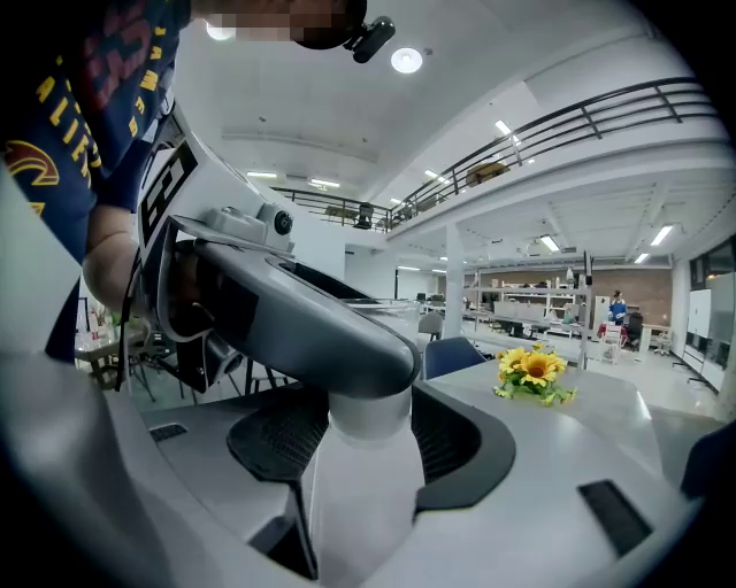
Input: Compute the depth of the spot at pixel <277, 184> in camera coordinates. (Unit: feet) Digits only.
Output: 16.4
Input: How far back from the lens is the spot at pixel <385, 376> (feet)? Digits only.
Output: 0.2
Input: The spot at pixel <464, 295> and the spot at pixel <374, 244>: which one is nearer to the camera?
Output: spot at pixel <464, 295>
